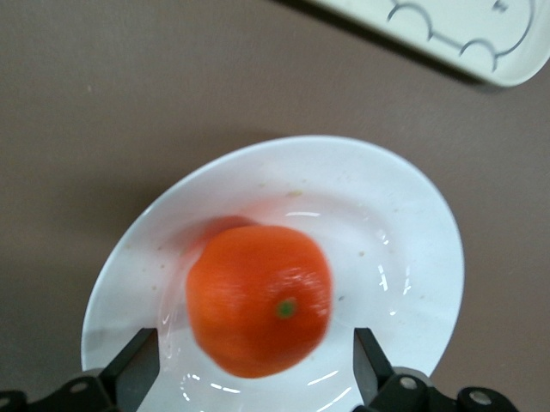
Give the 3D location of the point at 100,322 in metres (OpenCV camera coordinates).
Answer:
(-0.084, 0.054, 0.157)

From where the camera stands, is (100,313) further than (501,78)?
No

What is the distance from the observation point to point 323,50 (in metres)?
0.18

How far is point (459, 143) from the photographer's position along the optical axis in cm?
23.1

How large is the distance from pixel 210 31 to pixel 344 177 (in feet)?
0.33

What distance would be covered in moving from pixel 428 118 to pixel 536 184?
0.13 metres

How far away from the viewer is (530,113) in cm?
24.3

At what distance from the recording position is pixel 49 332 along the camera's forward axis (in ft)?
0.60

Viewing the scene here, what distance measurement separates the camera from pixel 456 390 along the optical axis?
0.31m

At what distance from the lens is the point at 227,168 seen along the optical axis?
0.15 metres

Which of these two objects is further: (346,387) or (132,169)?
(346,387)

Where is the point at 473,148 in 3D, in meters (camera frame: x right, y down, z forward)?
(0.140, -0.043, 0.236)

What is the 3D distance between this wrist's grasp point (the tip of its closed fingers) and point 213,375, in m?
0.07

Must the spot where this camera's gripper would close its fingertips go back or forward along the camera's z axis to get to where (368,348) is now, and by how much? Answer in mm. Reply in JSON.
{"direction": "back", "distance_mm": 36}

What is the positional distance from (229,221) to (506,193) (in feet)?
0.72

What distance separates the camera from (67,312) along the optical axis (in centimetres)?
18.2

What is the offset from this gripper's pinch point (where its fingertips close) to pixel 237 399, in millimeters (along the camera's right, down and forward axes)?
(-17, 66, 59)

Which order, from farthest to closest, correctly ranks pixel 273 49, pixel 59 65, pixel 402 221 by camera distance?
pixel 402 221 > pixel 273 49 > pixel 59 65

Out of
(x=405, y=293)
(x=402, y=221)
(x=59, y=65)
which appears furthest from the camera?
(x=405, y=293)

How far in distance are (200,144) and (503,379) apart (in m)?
0.37

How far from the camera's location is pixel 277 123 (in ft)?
0.62

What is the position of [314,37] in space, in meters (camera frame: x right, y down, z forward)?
(0.020, -0.094, 0.181)

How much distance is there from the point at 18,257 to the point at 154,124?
0.10m

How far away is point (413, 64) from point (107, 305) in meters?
0.22

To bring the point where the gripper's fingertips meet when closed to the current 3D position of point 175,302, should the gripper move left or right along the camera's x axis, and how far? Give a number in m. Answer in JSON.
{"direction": "left", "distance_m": 0.048}

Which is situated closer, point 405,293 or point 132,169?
point 132,169

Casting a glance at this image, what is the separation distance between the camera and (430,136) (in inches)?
8.73
